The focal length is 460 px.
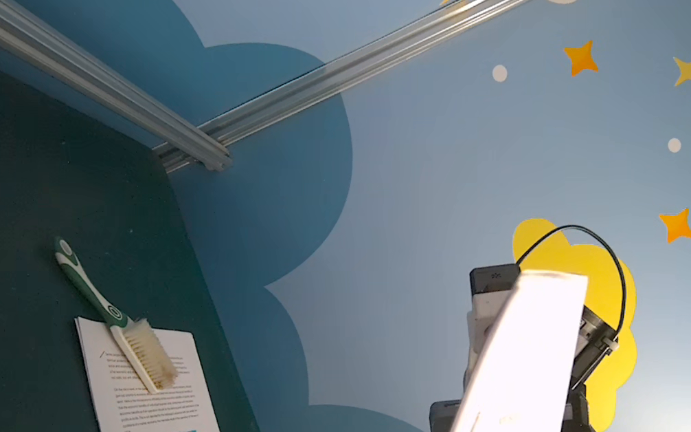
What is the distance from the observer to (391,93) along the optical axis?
812 mm

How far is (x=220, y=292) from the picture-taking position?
820 millimetres

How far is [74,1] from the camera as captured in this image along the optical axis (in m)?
0.554

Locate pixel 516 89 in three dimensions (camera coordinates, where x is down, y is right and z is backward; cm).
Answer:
(-19.1, 28.5, -77.6)

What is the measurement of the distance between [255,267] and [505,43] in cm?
54.5

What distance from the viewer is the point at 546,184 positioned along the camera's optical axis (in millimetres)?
747

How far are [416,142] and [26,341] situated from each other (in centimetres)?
58.1

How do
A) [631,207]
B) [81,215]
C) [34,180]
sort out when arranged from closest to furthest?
[34,180], [81,215], [631,207]

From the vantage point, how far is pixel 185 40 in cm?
65.7

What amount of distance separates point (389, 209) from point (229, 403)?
0.384 m

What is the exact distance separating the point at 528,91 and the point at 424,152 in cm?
19.3

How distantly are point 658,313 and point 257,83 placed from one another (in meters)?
0.733

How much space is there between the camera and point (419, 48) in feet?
2.625

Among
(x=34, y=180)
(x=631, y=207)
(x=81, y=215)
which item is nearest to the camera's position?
(x=34, y=180)

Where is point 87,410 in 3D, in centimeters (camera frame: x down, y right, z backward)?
(17.8, -24.9, -46.0)

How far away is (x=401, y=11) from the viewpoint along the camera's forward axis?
752mm

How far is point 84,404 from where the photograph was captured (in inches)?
18.14

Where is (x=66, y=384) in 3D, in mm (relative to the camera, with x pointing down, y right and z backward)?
(152, -261, -454)

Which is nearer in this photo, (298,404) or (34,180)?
(34,180)

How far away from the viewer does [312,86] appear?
2.667 ft

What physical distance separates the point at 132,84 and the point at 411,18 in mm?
411

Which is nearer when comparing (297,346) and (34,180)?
(34,180)

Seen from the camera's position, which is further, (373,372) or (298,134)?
(298,134)
